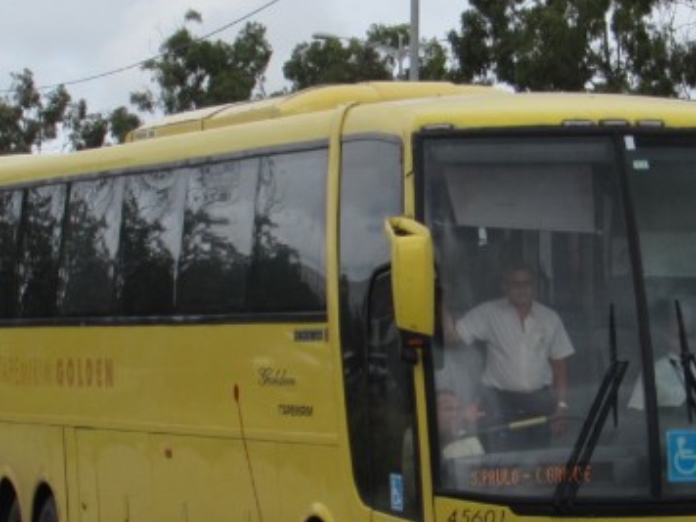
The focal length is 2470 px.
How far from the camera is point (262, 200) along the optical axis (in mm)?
15088

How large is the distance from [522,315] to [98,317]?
5652 mm

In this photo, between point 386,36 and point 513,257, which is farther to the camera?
point 386,36

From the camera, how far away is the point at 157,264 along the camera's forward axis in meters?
16.6

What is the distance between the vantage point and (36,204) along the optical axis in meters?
19.3

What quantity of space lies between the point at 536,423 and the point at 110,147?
6.45 meters

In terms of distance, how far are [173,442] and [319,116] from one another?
2.84 metres

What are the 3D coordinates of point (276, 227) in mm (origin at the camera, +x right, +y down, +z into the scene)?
(-427, -199, 14781)

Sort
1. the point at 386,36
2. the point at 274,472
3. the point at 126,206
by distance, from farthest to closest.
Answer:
1. the point at 386,36
2. the point at 126,206
3. the point at 274,472

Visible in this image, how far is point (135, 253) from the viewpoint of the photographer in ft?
55.8

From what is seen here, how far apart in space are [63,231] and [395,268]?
6.95m

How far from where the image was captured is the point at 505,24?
190ft

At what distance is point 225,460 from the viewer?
15402mm

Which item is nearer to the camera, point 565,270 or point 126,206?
point 565,270

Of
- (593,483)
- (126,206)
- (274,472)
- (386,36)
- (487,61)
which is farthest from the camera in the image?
(386,36)

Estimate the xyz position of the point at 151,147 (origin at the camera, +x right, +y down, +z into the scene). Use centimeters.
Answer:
(-136, -79, 1718)

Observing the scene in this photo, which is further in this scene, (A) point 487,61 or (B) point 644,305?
(A) point 487,61

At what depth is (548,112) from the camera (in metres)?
13.1

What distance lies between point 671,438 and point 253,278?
3.50 meters

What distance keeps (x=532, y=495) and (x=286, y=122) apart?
370 cm

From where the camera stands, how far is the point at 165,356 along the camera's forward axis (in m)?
16.3

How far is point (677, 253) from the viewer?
12.8 m

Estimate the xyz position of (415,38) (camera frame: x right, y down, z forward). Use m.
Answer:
(0.98, -3.25, 36.03)
